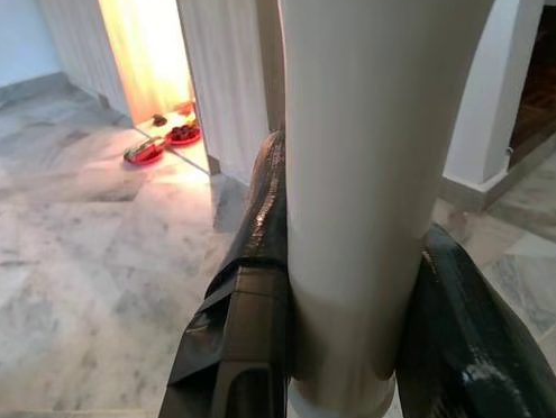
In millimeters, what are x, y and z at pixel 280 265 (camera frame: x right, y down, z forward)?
(0, 9, 72)

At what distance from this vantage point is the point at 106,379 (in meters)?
1.010

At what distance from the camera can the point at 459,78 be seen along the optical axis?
64 mm

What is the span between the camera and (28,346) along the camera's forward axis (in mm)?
1102

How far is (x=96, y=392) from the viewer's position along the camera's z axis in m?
0.989

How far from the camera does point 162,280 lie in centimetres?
123.9

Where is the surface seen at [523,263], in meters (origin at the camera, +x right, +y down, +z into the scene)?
(0.640, 0.142, 1.154)

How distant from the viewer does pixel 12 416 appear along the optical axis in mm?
970

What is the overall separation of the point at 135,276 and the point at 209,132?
53.6cm

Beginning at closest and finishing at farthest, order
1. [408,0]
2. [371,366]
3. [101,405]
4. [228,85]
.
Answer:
[408,0] < [371,366] < [101,405] < [228,85]

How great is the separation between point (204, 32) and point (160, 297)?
0.734 metres

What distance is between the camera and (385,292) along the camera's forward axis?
6.8cm

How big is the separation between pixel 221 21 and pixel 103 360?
0.876m

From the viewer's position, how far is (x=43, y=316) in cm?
117.6

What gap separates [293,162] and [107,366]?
110.3 centimetres

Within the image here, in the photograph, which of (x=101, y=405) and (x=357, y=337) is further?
(x=101, y=405)

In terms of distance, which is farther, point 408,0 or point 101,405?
point 101,405

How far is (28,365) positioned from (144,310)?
263 mm

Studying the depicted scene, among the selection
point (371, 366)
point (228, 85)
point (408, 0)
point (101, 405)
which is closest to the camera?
point (408, 0)

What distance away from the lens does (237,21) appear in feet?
3.765

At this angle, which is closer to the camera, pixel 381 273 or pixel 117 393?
pixel 381 273

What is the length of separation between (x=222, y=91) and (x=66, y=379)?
0.837 meters

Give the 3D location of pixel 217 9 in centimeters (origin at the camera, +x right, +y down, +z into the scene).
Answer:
(-15.8, -52.3, 119.3)
